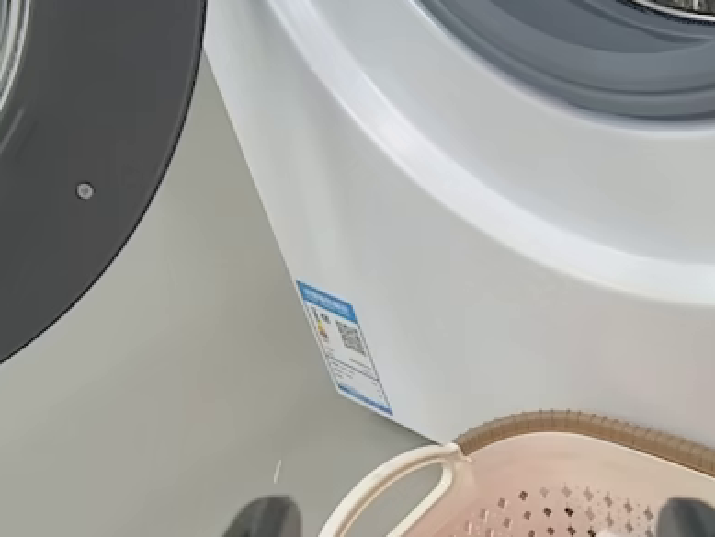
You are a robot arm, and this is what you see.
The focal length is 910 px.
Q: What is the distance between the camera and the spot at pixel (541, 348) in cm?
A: around 50.3 centimetres
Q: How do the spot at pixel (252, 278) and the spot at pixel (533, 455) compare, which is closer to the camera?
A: the spot at pixel (533, 455)
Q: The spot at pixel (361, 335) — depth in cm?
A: around 65.6 centimetres
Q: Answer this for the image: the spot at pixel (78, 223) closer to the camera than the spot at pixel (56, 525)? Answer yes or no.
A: yes
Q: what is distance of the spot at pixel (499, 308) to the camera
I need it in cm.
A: around 51.4 centimetres
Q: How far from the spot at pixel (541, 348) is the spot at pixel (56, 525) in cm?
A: around 46.1 centimetres
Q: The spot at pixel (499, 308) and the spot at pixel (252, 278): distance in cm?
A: around 48.7 centimetres
